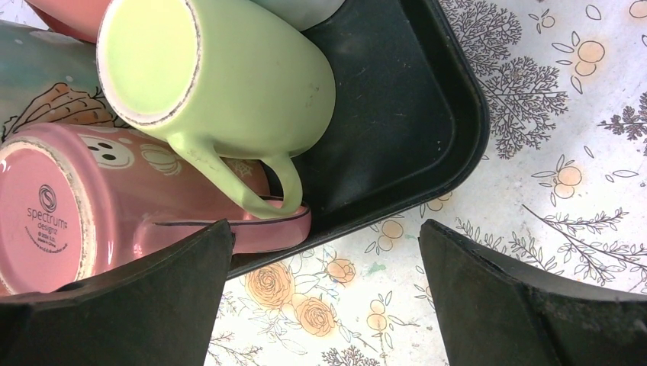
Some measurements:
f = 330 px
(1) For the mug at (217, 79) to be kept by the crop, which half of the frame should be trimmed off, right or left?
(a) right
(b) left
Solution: a
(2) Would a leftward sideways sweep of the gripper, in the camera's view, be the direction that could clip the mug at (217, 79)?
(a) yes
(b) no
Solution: a
